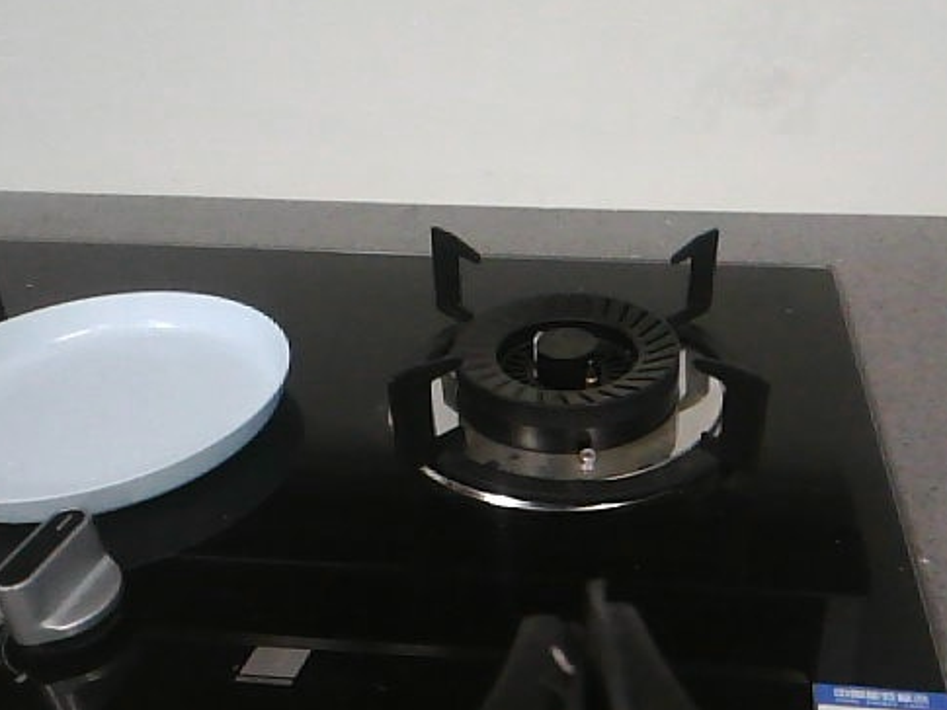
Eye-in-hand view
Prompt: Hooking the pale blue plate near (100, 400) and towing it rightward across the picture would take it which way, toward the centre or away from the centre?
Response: Toward the centre.

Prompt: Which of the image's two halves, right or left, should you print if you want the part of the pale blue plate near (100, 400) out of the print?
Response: Right.

